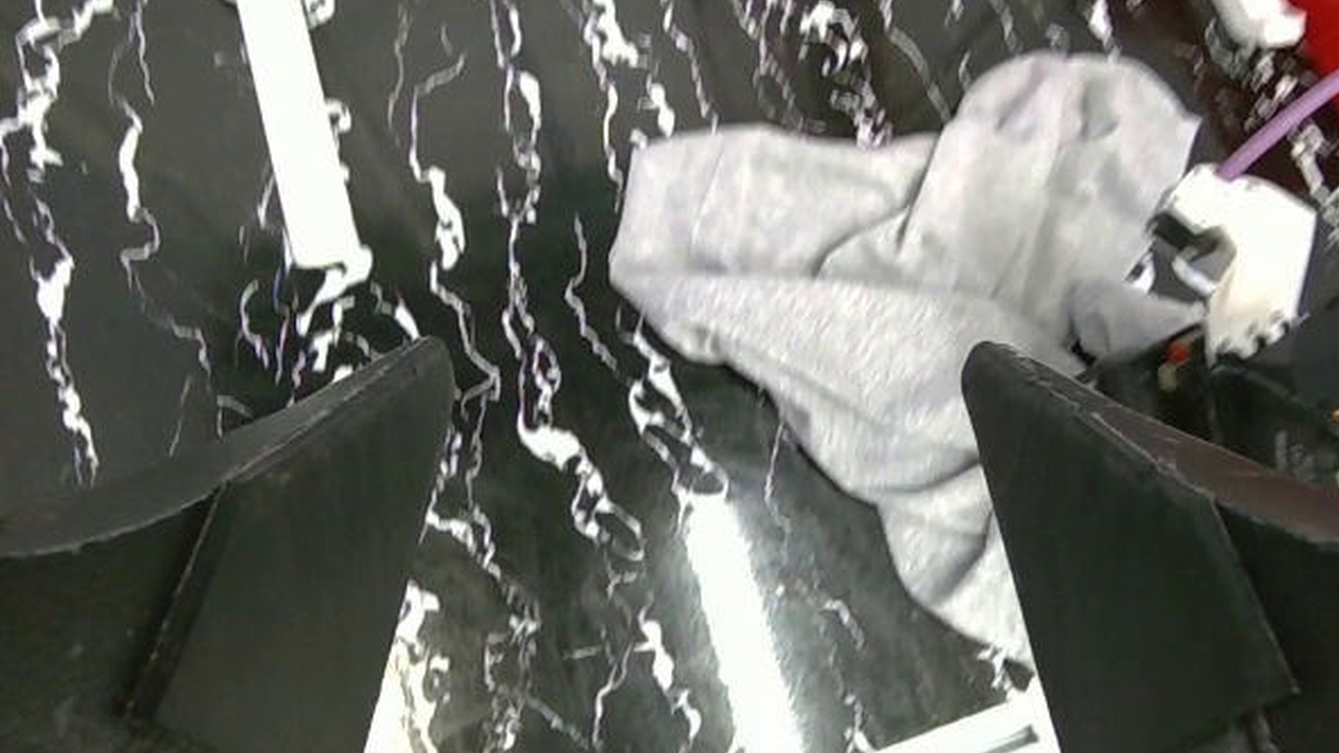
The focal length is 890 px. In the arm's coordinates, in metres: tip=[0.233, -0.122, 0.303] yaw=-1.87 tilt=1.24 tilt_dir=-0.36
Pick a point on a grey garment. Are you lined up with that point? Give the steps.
Grey garment: pixel (842, 272)
Going straight down, the gripper lands at: (603, 510)
Offset right in the image ~ 0.114 m
Offset up in the image ~ 0.121 m
Image right, in the arm's axes = (cos(yaw), sin(yaw)) = (cos(-1.87), sin(-1.87)) = (-0.295, -0.956)
Image up, in the arm's axes = (-sin(yaw), cos(yaw)) = (0.956, -0.295)
Move = offset right * image right + offset up * image up = 0.114 * (-0.295, -0.956) + 0.121 * (0.956, -0.295) = (0.082, -0.145) m
Goal = tip + move = (0.233, -0.122) + (0.082, -0.145) = (0.315, -0.267) m
Distance to move = sqrt(0.082**2 + (-0.145)**2) = 0.167 m
Lined up (within 0.02 m)? 0.167 >= 0.02, so no
